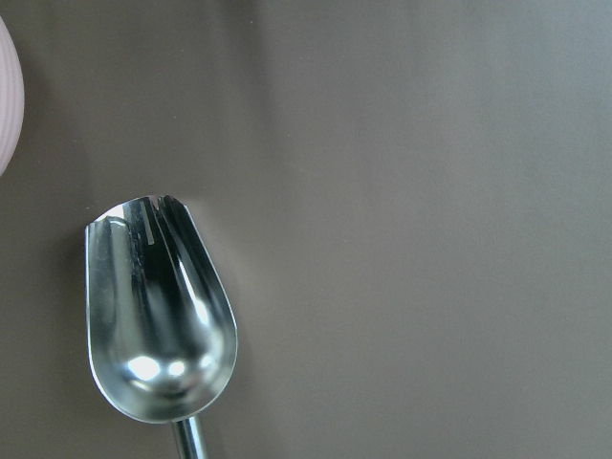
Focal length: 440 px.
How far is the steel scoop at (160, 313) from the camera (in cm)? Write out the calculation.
True span ≈ 14.7 cm
Edges: (154, 198), (166, 423)
Apparent span = √((166 - 154)² + (423 - 198)²) = 225 px
Depth = focal length · true span / apparent span = 440 · 14.7 / 225 = 28.7 cm
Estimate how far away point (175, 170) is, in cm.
31.1
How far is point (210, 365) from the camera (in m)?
0.300
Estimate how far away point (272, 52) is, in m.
0.304
